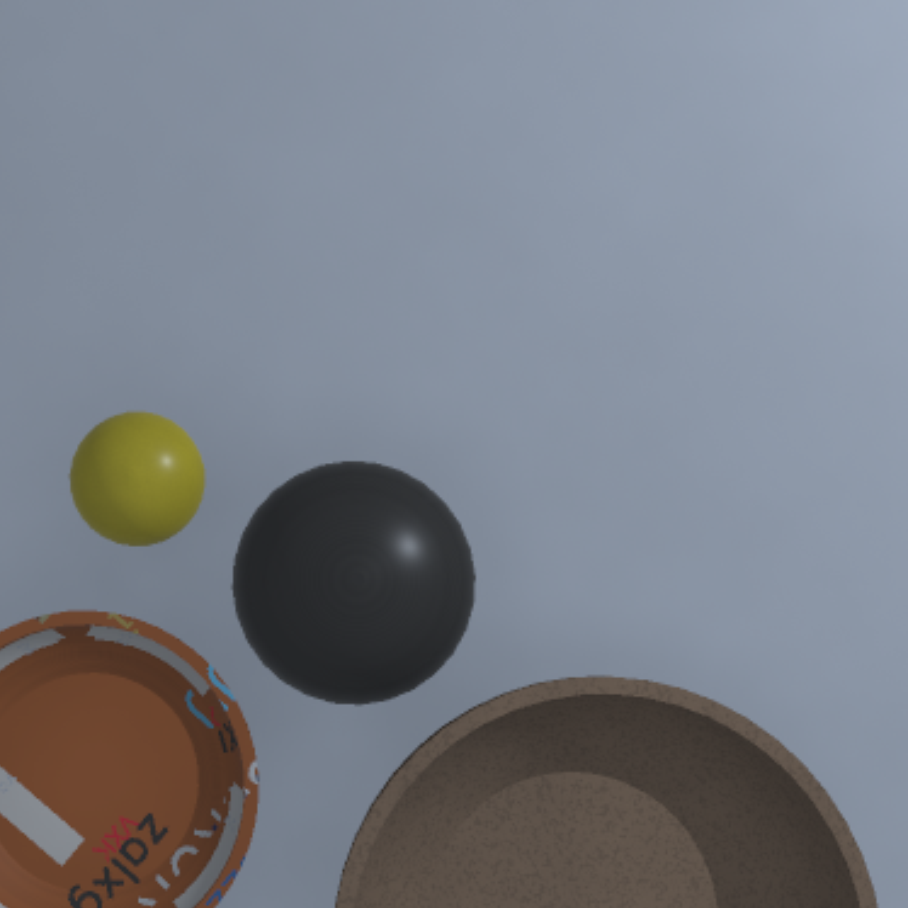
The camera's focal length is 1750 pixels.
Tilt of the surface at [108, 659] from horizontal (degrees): 40 degrees
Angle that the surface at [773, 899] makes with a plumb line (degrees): 37 degrees
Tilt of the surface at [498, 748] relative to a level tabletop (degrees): 53 degrees
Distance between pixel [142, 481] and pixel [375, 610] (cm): 9 centimetres
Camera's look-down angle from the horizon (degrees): 82 degrees
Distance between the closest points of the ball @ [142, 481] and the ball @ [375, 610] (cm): 2 centimetres
